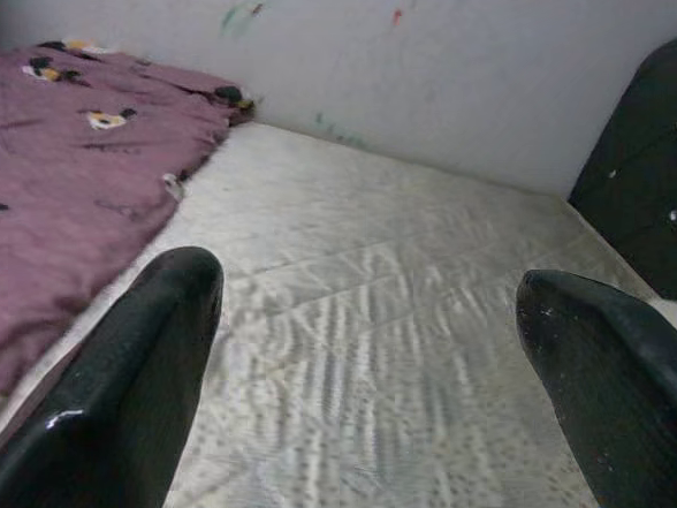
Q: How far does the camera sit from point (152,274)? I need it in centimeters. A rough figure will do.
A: It's roughly 9 cm from the lens.
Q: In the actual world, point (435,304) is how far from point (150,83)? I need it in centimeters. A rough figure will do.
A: It's about 98 cm.
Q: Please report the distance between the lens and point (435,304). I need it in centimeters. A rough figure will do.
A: The depth is 83 cm.
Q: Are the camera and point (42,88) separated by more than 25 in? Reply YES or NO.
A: YES
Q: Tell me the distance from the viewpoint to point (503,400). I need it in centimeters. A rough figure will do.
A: Point (503,400) sits about 66 cm away.
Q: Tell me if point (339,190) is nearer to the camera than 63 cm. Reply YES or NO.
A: NO
